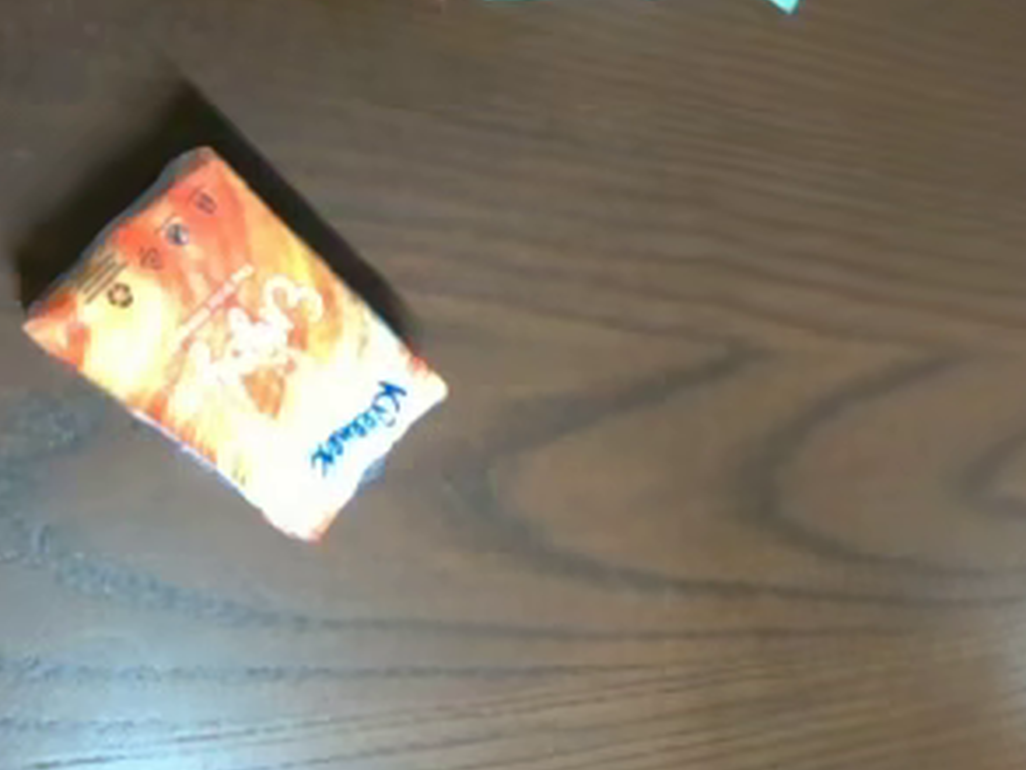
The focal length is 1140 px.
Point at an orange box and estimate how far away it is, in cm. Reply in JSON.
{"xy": [201, 316], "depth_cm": 23.3}
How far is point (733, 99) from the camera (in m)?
0.33
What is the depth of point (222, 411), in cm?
23.8
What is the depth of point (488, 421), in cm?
30.6
